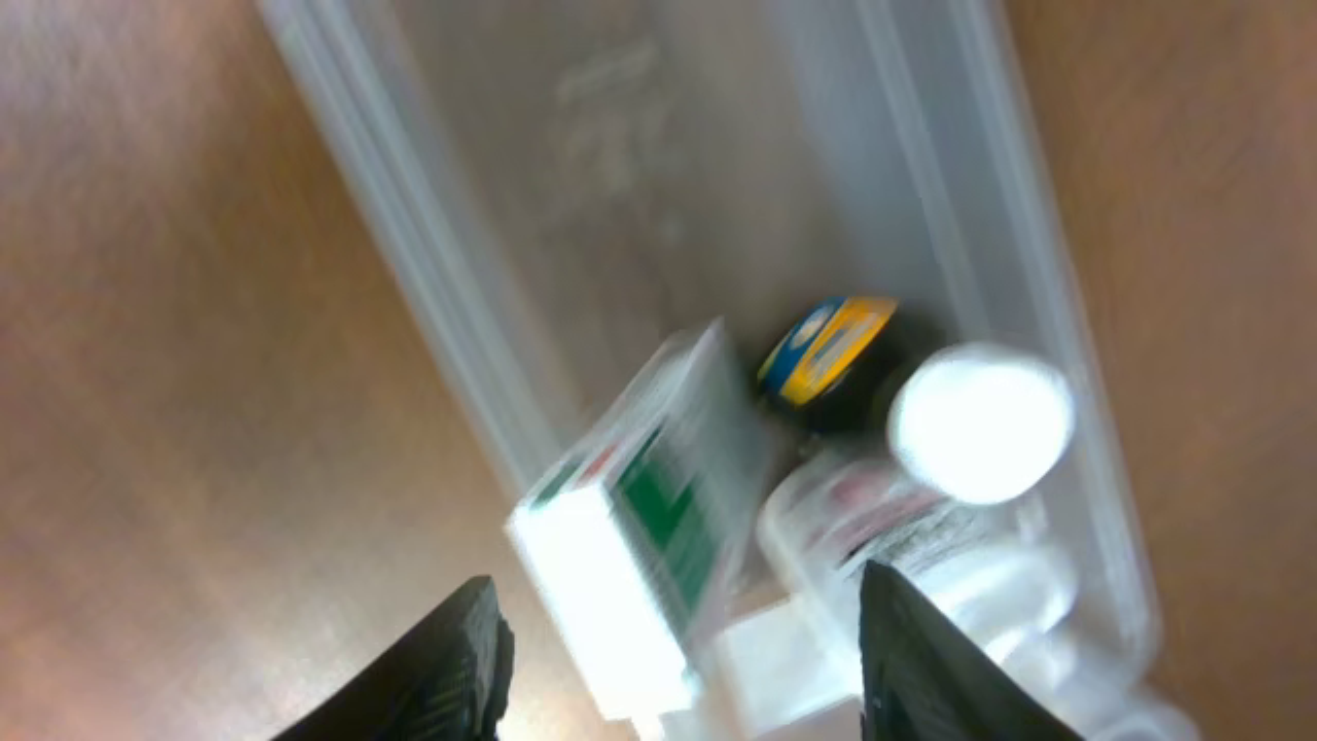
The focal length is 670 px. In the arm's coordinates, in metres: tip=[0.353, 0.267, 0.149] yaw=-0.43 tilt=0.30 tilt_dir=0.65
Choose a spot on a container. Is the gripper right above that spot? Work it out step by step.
Container: pixel (638, 167)
Where the gripper would land: (625, 516)
Offset right in the image ≈ 0.017 m
Offset up in the image ≈ 0.080 m
Image right, in the arm's axes = (cos(yaw), sin(yaw)) = (cos(-0.43), sin(-0.43)) = (0.909, -0.417)
Image up, in the arm's axes = (-sin(yaw), cos(yaw)) = (0.417, 0.909)
Move = offset right * image right + offset up * image up = 0.017 * (0.909, -0.417) + 0.080 * (0.417, 0.909) = (0.049, 0.066) m
Goal = tip + move = (0.353, 0.267) + (0.049, 0.066) = (0.402, 0.333) m
Distance to move = sqrt(0.049^2 + 0.066^2) = 0.082 m
Lined up (within 0.02 m)? 0.082 >= 0.02, so no
